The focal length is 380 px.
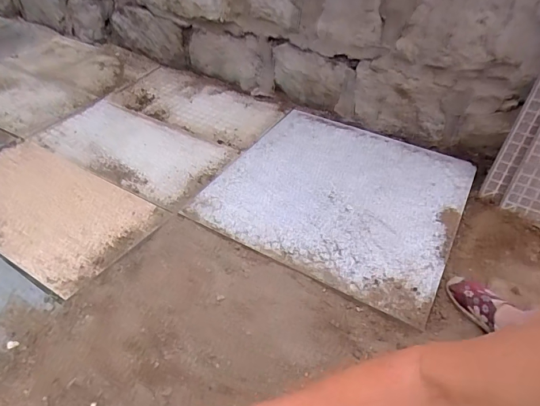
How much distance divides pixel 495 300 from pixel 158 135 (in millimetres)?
1019

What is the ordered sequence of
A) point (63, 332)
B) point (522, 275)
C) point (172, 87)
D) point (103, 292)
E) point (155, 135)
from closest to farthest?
point (63, 332), point (103, 292), point (522, 275), point (155, 135), point (172, 87)

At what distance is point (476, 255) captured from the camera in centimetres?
91.8

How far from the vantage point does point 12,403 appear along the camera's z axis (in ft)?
2.005

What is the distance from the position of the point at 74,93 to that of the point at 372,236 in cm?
124.1

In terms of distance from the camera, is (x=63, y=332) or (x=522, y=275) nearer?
(x=63, y=332)

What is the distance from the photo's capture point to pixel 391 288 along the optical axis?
0.800 m

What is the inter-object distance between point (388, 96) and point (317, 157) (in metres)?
0.318

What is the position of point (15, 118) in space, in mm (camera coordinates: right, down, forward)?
(-872, -289, 1300)

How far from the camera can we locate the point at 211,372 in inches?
26.08

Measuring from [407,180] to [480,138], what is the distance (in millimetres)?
285

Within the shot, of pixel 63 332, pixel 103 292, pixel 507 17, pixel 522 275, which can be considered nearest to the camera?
pixel 63 332

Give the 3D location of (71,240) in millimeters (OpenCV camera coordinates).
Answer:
(-457, 87, 874)

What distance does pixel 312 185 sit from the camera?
105.4cm

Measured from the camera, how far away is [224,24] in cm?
138.7

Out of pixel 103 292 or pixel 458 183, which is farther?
pixel 458 183

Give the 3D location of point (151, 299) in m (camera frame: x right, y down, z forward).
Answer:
(-0.241, 0.195, 0.770)

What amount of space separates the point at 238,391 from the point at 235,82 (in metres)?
1.164

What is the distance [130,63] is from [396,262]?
1425 millimetres

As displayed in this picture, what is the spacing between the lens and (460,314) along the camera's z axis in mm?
783

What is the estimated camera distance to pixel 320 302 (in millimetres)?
793

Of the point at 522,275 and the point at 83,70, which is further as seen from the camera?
the point at 83,70

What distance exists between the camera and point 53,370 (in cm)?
65.4
